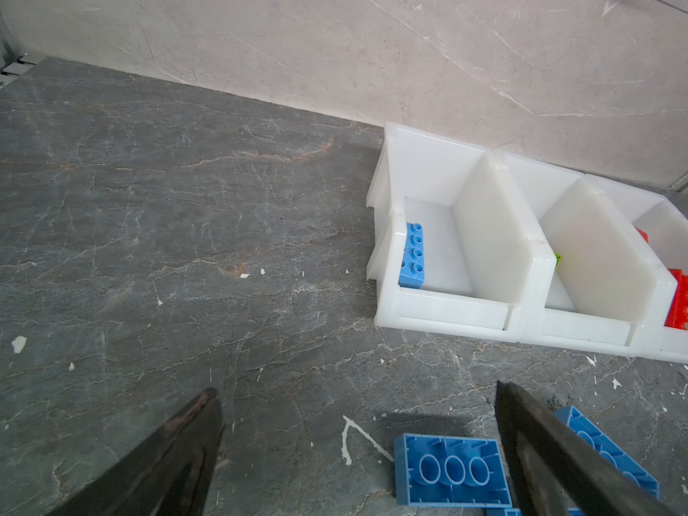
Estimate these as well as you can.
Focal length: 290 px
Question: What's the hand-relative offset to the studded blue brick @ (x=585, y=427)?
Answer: The fingertips need to go 16.2 cm to the right, 11.7 cm down and 6.8 cm forward.

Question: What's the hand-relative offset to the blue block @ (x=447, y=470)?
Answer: The fingertips need to go 5.2 cm to the right, 10.4 cm down and 3.7 cm forward.

